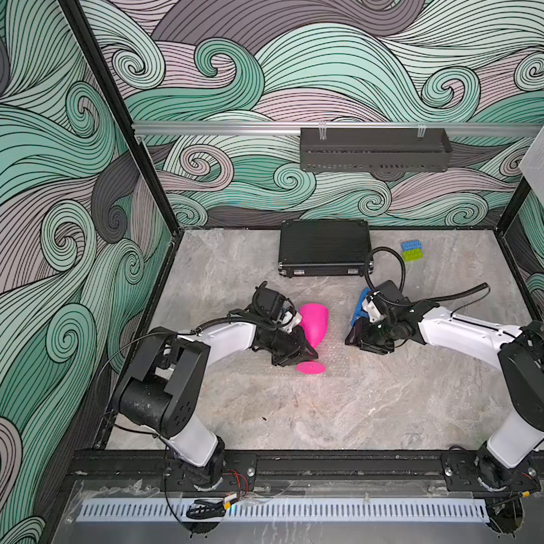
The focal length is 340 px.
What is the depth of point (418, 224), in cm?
127.4
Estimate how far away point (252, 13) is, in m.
0.786
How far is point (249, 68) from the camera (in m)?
0.873
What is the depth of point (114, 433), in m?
0.807
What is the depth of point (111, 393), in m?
0.909
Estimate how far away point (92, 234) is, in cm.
84.5
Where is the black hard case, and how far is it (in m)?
(331, 241), 1.203 m
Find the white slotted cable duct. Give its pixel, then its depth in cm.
(236, 510), 71.1 cm
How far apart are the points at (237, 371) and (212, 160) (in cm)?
64.2
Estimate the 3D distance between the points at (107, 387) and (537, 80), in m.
1.381
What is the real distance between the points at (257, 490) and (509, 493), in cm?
53.0
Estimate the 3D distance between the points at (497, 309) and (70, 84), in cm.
124.4
